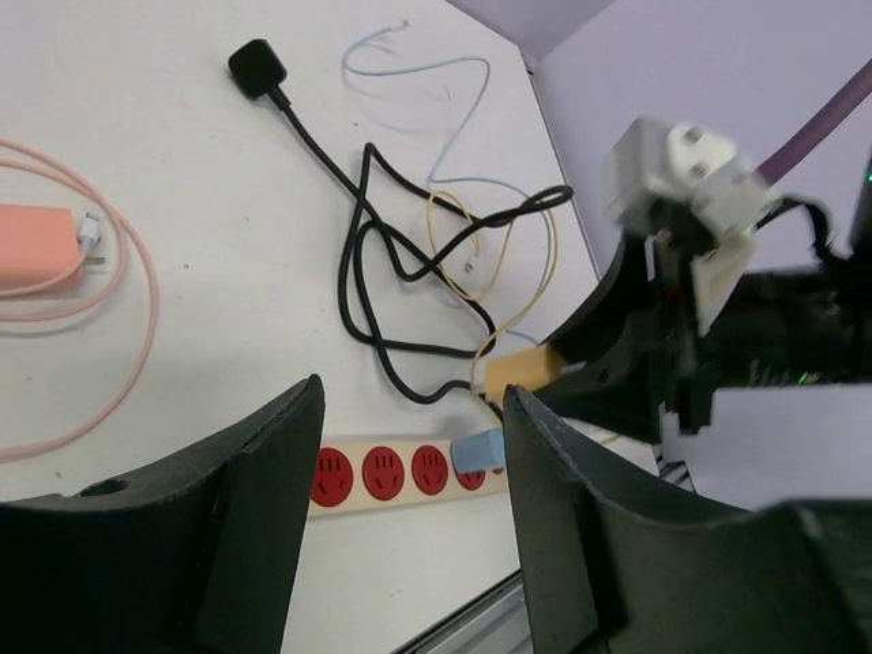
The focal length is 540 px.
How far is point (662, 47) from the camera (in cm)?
78.7
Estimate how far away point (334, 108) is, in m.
0.496
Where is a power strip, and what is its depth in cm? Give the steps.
Pixel: (361, 476)
Endpoints: (401, 440), (408, 504)
Apparent size = sqrt((408 - 401)**2 + (504 - 440)**2) = 64 px
Actual size ~ 4.5 cm
Depth = focal length * actual size / apparent size = 540 * 4.5 / 64 = 38.0 cm
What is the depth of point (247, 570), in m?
0.091
